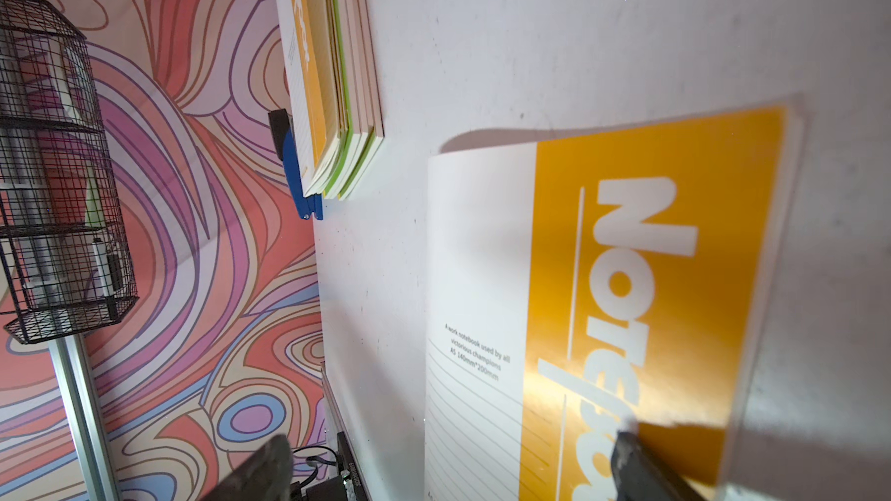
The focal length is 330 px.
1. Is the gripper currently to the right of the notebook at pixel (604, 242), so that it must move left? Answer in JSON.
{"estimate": false}
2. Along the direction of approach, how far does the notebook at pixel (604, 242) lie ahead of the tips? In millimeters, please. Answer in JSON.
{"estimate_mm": 28}
